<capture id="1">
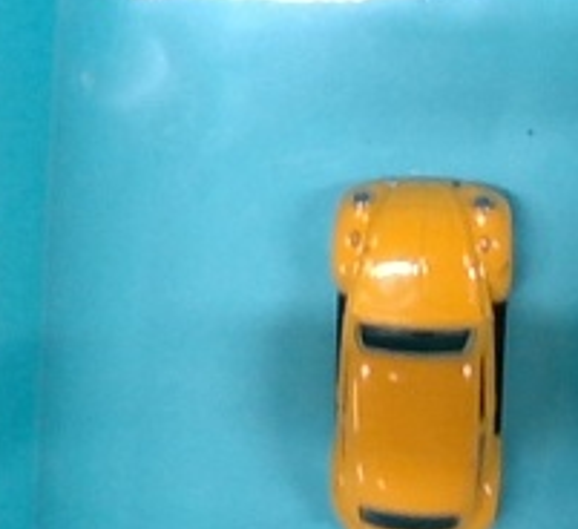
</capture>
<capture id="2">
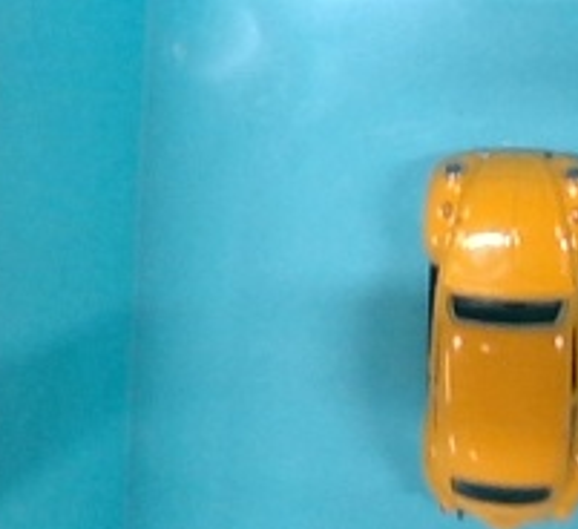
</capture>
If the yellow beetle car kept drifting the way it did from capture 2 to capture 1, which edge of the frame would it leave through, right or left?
left

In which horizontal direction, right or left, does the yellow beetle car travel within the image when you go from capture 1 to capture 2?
right

